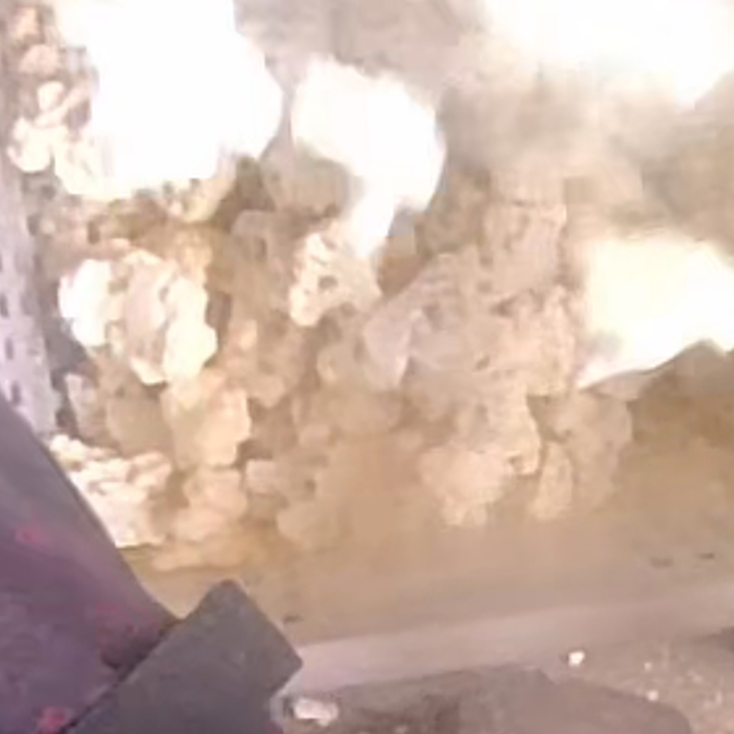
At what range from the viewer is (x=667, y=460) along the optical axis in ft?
2.009

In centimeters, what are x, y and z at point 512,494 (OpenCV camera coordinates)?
(5.8, 5.0, 59.6)

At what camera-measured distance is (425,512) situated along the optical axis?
1.956ft

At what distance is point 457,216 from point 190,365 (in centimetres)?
11.8

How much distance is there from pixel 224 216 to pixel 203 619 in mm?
242

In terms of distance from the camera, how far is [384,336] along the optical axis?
1.812 ft

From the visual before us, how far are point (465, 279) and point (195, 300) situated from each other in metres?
0.102

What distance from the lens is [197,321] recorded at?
1.908 feet

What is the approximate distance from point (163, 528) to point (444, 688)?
209 mm

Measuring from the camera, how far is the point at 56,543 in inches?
14.75

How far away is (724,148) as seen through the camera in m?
0.618

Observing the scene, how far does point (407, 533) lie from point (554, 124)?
16.7 cm

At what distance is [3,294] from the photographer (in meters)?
0.565

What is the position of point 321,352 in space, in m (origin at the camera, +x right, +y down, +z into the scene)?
(-0.017, -0.005, 0.587)

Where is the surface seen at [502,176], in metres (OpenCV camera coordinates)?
(0.052, -0.072, 0.579)

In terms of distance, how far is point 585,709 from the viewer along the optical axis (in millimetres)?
723

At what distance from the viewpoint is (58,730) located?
1.163ft

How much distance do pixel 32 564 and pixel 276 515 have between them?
0.752 ft
